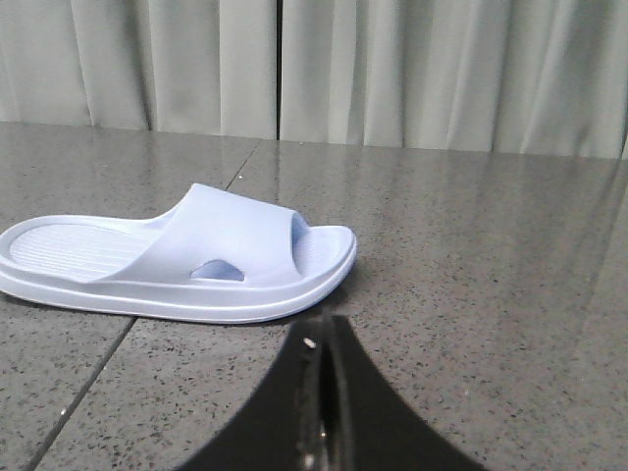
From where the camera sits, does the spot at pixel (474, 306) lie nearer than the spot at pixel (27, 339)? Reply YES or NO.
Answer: NO
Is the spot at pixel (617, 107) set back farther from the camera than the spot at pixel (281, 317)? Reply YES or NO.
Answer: YES
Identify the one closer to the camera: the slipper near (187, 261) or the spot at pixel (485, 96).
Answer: the slipper near (187, 261)
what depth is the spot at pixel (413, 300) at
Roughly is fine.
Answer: 32 cm
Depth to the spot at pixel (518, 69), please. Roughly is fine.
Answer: 68 cm
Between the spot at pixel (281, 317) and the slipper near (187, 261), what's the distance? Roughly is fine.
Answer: 7 cm
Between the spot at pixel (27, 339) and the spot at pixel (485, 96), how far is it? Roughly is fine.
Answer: 63 cm
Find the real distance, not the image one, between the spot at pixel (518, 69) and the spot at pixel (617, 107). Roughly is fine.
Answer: 15 cm
